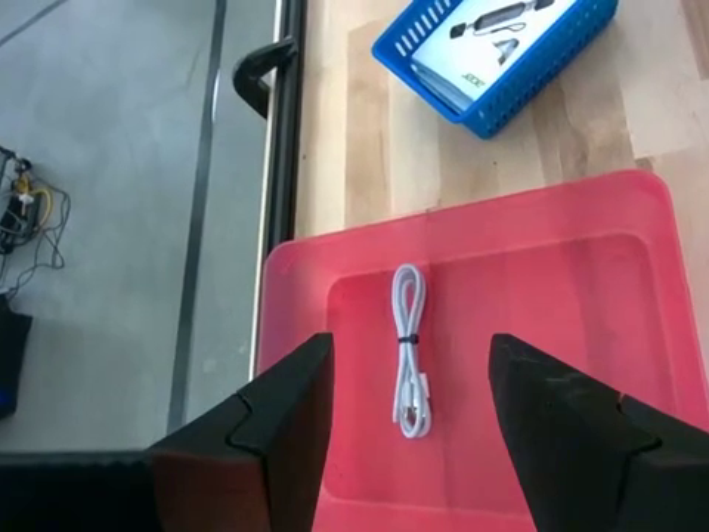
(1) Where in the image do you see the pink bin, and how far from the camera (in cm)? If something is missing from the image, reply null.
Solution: x=662, y=296, 27.7 cm
